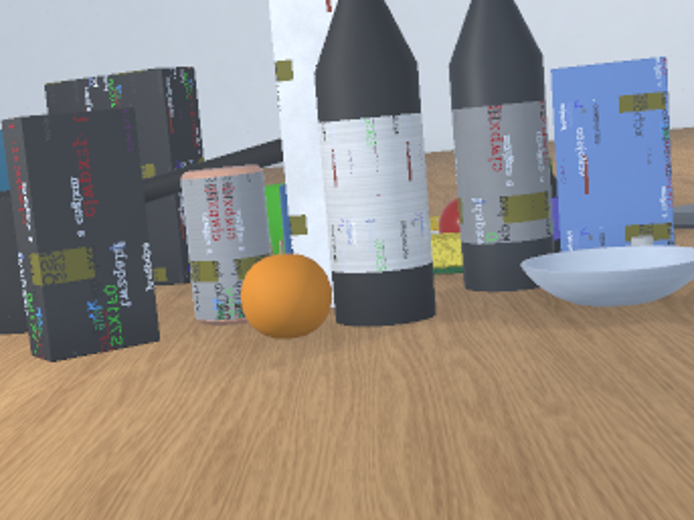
- Camera distance of the box located at (x=81, y=231) (m)?
- Around 0.807 metres.
- Camera distance of the can located at (x=223, y=237) (m)?
- Close to 0.882 metres.
- Between the bowl located at (x=616, y=284) and the point at (x=83, y=518), what's closest to the camera?
- Closer: the point at (x=83, y=518)
- Which is the more distant of the point at (x=375, y=425) and the point at (x=43, y=179)?
- The point at (x=43, y=179).
- Tell me the depth offset from the point at (x=551, y=393) to the point at (x=140, y=136). In m, please.
- My estimate is 0.560 metres.
- From this vantage point, how far off is the point at (x=612, y=239) (m)?
- I'd estimate 1.036 metres.
- what is distance of the point at (x=442, y=253) to the camera
In m, please.
- I'd say 1.073 metres.
